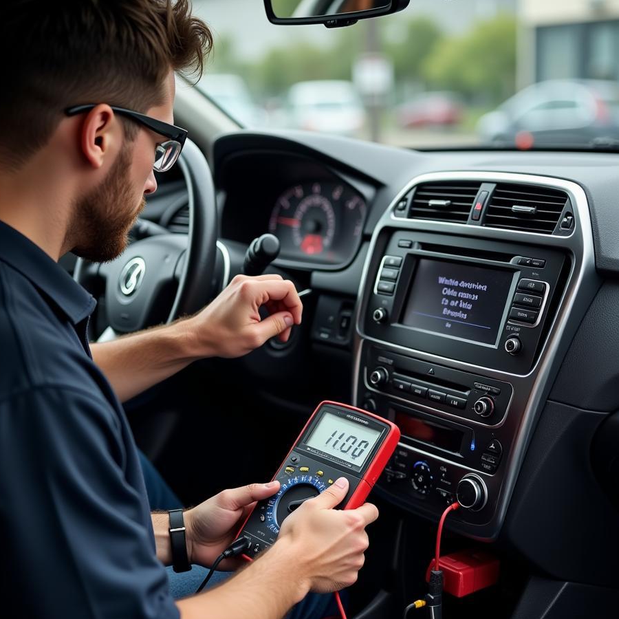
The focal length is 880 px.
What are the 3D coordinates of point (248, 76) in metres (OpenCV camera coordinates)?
(-2.28, -8.72, 33.08)

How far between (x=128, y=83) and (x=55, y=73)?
105 mm

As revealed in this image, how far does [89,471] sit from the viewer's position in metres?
0.96

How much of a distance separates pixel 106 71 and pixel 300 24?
0.67m

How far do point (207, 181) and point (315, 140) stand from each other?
1.28 ft

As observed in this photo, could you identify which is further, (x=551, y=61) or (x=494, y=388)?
(x=551, y=61)

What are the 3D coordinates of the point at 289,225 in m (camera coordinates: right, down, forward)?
(-0.06, -0.27, 2.79)

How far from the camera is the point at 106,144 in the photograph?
115 centimetres

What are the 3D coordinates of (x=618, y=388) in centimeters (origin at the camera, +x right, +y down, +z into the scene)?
(60, 15, 171)

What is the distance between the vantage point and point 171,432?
273 centimetres

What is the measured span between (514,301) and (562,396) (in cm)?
22

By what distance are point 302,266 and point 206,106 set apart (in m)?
0.73

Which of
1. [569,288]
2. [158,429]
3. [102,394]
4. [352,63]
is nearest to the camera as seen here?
[102,394]

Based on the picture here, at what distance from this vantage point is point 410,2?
145 centimetres

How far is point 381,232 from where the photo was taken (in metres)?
2.21

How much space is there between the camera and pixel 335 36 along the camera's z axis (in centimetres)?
3037

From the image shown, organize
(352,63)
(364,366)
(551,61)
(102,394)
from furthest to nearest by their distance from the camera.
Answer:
(352,63) → (551,61) → (364,366) → (102,394)

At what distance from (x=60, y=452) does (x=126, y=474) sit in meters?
0.22

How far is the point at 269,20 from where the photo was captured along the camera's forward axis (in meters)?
1.80

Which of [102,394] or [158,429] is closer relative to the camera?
[102,394]

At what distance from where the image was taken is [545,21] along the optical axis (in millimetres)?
22575

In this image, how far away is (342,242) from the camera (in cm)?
259

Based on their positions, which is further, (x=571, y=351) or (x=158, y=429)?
(x=158, y=429)
